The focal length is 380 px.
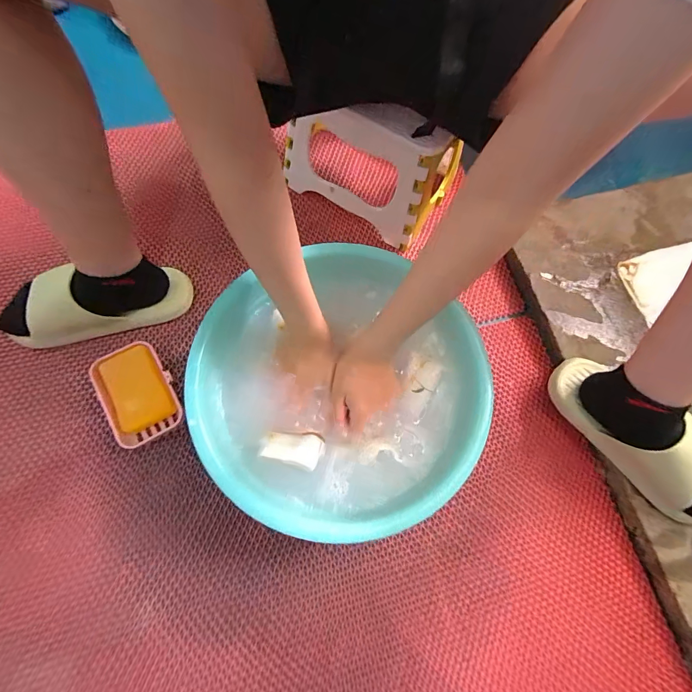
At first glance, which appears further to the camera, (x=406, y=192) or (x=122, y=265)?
(x=406, y=192)

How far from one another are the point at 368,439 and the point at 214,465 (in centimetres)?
16.8

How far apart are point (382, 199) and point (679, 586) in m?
0.624

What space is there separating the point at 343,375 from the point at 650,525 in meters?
0.437

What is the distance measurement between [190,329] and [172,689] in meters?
0.539

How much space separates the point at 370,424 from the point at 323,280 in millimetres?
193

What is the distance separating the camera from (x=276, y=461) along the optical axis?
41.6 centimetres

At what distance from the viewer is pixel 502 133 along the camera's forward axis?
27.1 cm

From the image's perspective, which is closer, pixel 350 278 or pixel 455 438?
pixel 455 438

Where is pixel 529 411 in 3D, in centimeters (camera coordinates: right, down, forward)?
(26.8, 9.6, 55.1)

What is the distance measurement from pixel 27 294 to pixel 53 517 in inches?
11.28

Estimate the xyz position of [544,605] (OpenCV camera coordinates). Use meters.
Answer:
(0.254, 0.331, 0.480)

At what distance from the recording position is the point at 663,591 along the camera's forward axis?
1.549 feet

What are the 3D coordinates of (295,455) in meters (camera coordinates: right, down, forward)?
(-0.055, 0.119, 0.409)

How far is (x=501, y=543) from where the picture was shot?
49.4cm

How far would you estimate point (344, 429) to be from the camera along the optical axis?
43.8 centimetres

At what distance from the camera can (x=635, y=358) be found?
1.363ft

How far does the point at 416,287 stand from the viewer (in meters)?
0.360

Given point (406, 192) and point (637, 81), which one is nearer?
point (637, 81)

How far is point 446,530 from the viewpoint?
493 millimetres

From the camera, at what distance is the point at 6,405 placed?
0.495 m

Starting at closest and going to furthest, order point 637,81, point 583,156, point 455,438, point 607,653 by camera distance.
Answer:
point 637,81
point 583,156
point 455,438
point 607,653

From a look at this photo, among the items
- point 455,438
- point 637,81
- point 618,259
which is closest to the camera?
point 637,81
